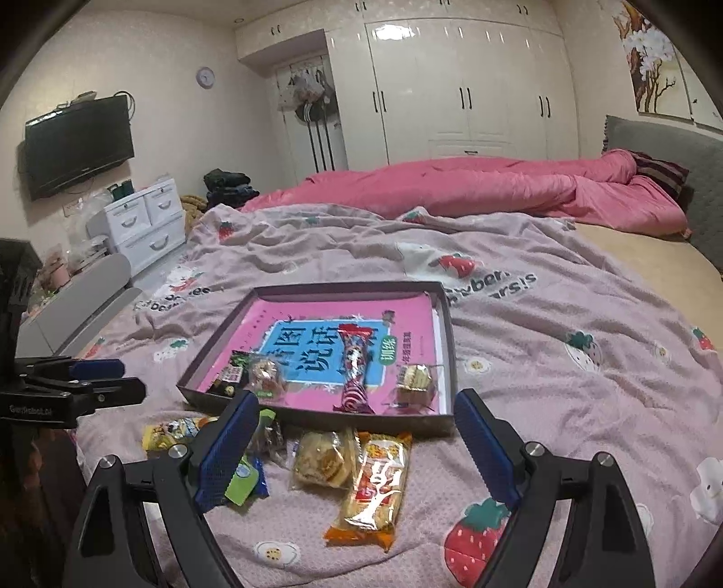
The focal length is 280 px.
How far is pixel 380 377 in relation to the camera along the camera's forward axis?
29.1 cm

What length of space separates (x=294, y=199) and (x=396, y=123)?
1.923 metres

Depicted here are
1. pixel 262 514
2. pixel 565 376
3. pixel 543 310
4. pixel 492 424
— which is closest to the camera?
pixel 492 424

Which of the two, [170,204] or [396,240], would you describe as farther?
[170,204]

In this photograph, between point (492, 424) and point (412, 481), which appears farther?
point (412, 481)

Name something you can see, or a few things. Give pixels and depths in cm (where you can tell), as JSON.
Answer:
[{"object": "small gold sweet", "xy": [414, 380], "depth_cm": 24.8}, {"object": "orange packet", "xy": [377, 486], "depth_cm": 17.4}, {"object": "cookie pack", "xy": [323, 459], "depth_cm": 19.3}, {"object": "pink duvet", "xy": [475, 190], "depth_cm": 68.5}, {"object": "shallow dark box", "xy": [445, 325]}, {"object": "wall television", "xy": [77, 144]}]

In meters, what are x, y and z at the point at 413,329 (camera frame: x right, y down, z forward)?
(0.069, 0.017, 0.346)

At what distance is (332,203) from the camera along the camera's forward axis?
724 millimetres

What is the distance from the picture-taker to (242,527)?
0.536ft

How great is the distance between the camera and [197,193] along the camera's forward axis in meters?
1.834

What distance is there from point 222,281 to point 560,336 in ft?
1.892

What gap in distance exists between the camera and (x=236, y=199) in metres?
1.928

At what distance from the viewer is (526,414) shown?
20.7 centimetres

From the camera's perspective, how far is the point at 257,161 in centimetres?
255.7

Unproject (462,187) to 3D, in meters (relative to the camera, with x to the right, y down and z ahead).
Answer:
(0.300, -0.368, 0.695)

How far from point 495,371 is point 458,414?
190 millimetres

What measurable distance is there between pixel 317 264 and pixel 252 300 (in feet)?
0.490

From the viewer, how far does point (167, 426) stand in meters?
0.229
